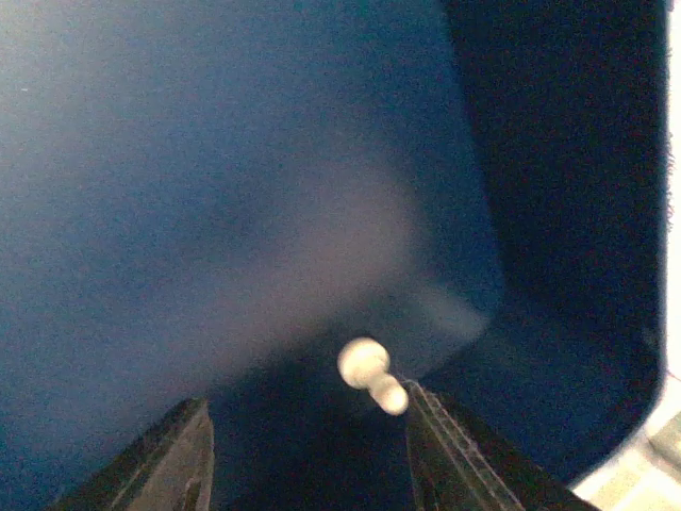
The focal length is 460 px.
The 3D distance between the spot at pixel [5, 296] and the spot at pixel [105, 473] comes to 0.059m.
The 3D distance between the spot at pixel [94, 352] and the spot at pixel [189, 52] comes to 0.075m.
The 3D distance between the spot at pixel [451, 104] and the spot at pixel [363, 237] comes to 0.043m.
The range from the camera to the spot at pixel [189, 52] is 0.095m.
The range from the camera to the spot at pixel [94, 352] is 0.109m.
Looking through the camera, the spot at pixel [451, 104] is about 0.126m away.
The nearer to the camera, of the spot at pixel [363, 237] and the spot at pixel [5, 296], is the spot at pixel [5, 296].
